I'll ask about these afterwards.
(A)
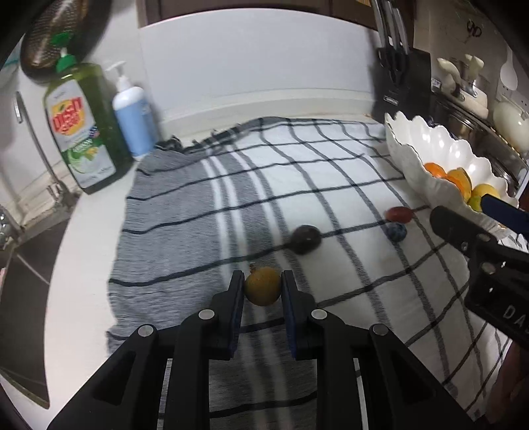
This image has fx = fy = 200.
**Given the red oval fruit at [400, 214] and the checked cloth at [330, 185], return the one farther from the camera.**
The checked cloth is more distant.

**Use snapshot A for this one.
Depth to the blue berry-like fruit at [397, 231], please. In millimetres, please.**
I'd say 172 millimeters.

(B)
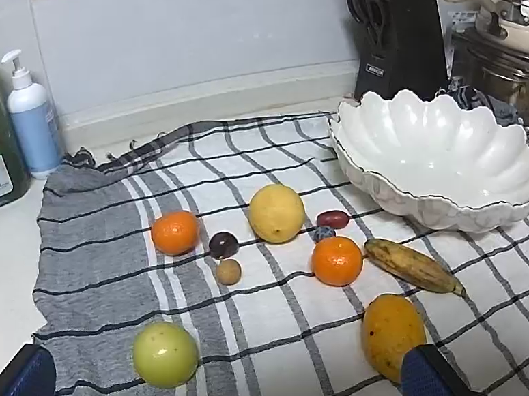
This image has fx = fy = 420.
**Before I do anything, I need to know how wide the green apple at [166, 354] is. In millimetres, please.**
roughly 49 millimeters

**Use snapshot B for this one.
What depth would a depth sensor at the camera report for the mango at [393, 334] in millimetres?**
Somewhere near 283 millimeters.

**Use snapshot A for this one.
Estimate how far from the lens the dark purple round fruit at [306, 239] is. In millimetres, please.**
About 163 millimeters from the camera.

